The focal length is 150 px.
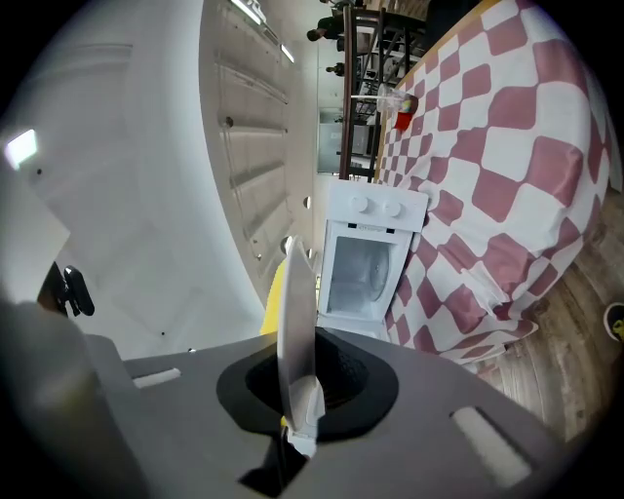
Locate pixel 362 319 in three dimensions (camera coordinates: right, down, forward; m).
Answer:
(0.172, 0.233, 0.476)

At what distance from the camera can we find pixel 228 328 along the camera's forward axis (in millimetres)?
2848

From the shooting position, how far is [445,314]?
210mm

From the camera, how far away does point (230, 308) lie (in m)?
2.905

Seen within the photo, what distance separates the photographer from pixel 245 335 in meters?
2.826

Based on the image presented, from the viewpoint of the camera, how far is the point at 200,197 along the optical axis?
1296mm

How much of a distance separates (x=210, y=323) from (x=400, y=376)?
3.707 meters

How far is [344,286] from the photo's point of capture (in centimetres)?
68.0

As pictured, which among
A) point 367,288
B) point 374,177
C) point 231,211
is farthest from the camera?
point 231,211

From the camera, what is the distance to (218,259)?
1907mm

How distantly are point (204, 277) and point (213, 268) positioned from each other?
467mm

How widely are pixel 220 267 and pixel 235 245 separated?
0.652m

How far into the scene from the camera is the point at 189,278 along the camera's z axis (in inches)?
93.83

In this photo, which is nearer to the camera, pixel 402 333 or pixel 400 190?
pixel 400 190

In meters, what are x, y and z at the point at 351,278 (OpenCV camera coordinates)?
(0.189, 0.126, 0.703)

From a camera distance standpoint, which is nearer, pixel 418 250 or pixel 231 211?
pixel 418 250

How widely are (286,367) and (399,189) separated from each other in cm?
37.3
